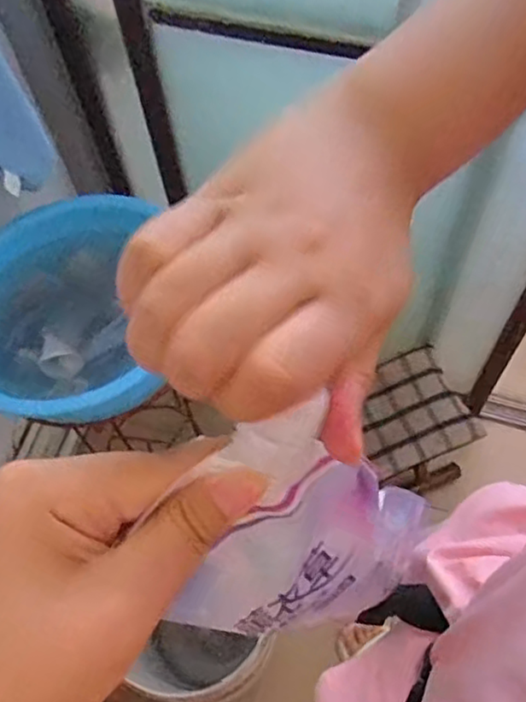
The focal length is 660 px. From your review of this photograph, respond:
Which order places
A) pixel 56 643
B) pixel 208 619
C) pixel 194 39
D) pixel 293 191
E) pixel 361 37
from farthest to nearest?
1. pixel 194 39
2. pixel 361 37
3. pixel 208 619
4. pixel 293 191
5. pixel 56 643

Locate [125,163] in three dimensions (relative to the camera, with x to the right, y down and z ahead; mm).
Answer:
(-235, -320, 1168)

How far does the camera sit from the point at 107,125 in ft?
3.649

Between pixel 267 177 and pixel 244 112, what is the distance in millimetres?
837

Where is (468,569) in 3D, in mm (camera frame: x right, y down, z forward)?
(145, 154, 448)

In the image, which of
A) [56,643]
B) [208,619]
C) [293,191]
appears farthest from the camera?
[208,619]

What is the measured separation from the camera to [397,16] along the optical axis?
767 mm

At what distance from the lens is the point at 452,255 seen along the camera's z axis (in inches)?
43.78

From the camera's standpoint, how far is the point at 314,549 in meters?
0.262

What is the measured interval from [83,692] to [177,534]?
5.0cm

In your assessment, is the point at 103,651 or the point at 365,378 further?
the point at 365,378

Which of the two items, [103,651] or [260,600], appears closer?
[103,651]

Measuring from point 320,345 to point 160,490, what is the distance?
0.227ft

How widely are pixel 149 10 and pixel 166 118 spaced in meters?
0.176

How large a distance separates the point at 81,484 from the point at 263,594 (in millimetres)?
106

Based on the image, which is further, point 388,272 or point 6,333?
point 6,333

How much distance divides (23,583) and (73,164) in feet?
3.638

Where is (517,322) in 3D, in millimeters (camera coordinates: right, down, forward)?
(480, -51, 1217)

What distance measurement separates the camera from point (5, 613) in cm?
18.1

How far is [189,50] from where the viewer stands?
92.1 cm

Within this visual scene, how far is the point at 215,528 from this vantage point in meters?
0.205

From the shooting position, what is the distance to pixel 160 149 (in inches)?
43.29

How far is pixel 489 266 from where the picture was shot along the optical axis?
1106mm
